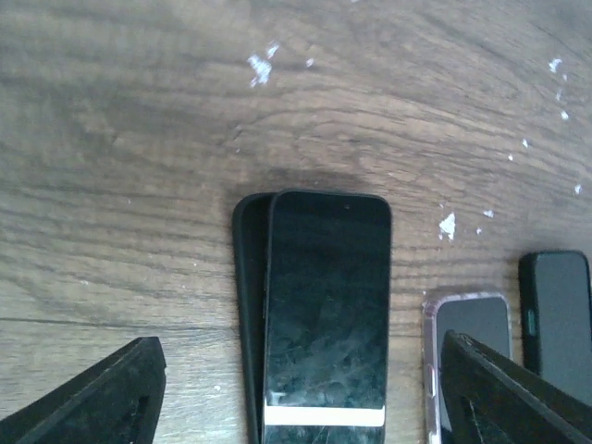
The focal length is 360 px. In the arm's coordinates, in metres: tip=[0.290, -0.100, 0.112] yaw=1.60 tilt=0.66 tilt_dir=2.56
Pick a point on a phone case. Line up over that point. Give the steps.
Phone case: at (252, 212)
Going straight down, the gripper lands at: (221, 308)
Offset right in the image ≈ 0.011 m
Offset up in the image ≈ 0.050 m
Image right, in the arm's axes = (cos(yaw), sin(yaw)) = (cos(1.60), sin(1.60)) = (-0.029, 1.000)
Image up, in the arm's axes = (-sin(yaw), cos(yaw)) = (-1.000, -0.029)
Move = offset right · image right + offset up · image up = 0.011 · (-0.029, 1.000) + 0.050 · (-1.000, -0.029) = (-0.050, 0.010) m
New position = tip + move = (0.290, -0.100) + (-0.050, 0.010) = (0.240, -0.090) m
Length of the move = √((-0.050)² + 0.010²) = 0.051 m
Lined up before moving (within 0.02 m)? 0.051 ≥ 0.02, so no
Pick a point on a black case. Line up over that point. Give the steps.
Black case: at (556, 301)
Going straight down, the gripper lands at: (221, 308)
Offset right in the image ≈ 0.260 m
Offset up in the image ≈ -0.010 m
Image right, in the arm's axes = (cos(yaw), sin(yaw)) = (cos(1.60), sin(1.60)) = (-0.029, 1.000)
Image up, in the arm's axes = (-sin(yaw), cos(yaw)) = (-1.000, -0.029)
Move = offset right · image right + offset up · image up = 0.260 · (-0.029, 1.000) + (-0.010) · (-1.000, -0.029) = (0.002, 0.260) m
New position = tip + move = (0.290, -0.100) + (0.002, 0.260) = (0.292, 0.160) m
Length of the move = √(0.002² + 0.260²) = 0.260 m
Lined up before moving (within 0.02 m)? 0.260 ≥ 0.02, so no
